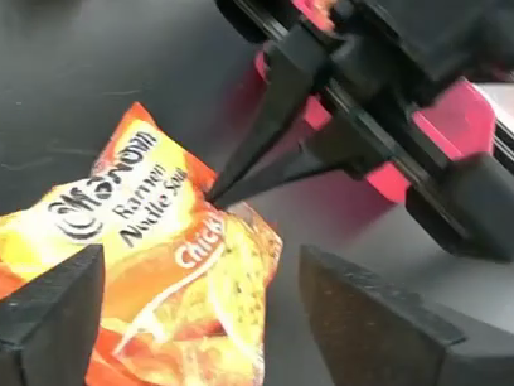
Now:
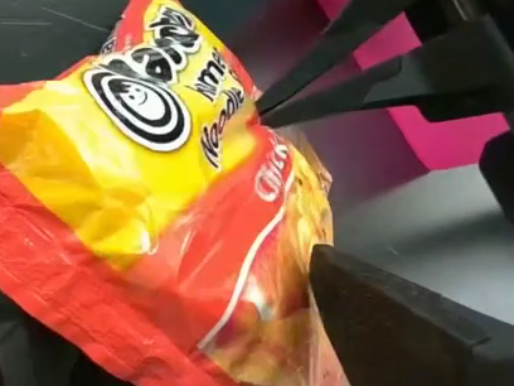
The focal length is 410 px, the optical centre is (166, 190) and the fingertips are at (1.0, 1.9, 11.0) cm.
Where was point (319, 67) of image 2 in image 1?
[246, 159]
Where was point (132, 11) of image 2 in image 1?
[114, 138]
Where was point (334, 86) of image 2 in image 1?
[261, 170]
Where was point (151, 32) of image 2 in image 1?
[116, 158]
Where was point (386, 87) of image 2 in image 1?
[295, 166]
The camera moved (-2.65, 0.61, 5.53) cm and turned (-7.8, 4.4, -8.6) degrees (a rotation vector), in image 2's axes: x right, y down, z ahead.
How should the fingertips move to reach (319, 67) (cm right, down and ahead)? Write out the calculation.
Same point in image 1: (246, 159)
Lens distortion: small
Without the rotation = (246, 159) rotated by (7.8, -4.4, 8.6) degrees = (223, 113)
Parallax in x = 223 − 319 = -96 px
Pixels from centre = 223 − 166 = 57 px
Depth = (focal length × move right − pixels from centre × move ahead) ÷ parallax = (410 × (-2.65) − 57 × 5.53) ÷ (-96) = (-1086.5 − 315.21) ÷ (-96) = -1401.71 ÷ (-96) = 14.6 cm
Right of the camera = (x − centre x) × depth ÷ focal length = (319 − 166) × 14.6 ÷ 410 = 5.4 cm
Down from the camera = (y − centre y) × depth ÷ focal length = (67 − 190) × 14.6 ÷ 410 = -4.4 cm
From the fingertips = (right, down, depth) − fingertips = (5.4, -4.4, 14.6) − (1.0, 1.9, 11.0) = (4.4, -6.3, 3.6) cm
Between the fingers? no
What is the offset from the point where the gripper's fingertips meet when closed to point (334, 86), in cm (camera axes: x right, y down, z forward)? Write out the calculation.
Same point in image 1: (261, 170)
Lens distortion: small
Without the rotation = (261, 170) rotated by (7.8, -4.4, 8.6) degrees = (236, 126)
Parallax in x = 236 − 334 = -98 px
Pixels from centre = 236 − 166 = 70 px
Depth = (focal length × move right − pixels from centre × move ahead) ÷ parallax = (410 × (-2.65) − 70 × 5.53) ÷ (-98) = (-1086.5 − 387.1) ÷ (-98) = -1473.6 ÷ (-98) = 15.0 cm
Right of the camera = (x − centre x) × depth ÷ focal length = (334 − 166) × 15.0 ÷ 410 = 6.1 cm
Down from the camera = (y − centre y) × depth ÷ focal length = (86 − 190) × 15.0 ÷ 410 = -3.8 cm
From the fingertips = (right, down, depth) − fingertips = (6.1, -3.8, 15.0) − (1.0, 1.9, 11.0) = (5.1, -5.7, 4.0) cm
Between the fingers? no
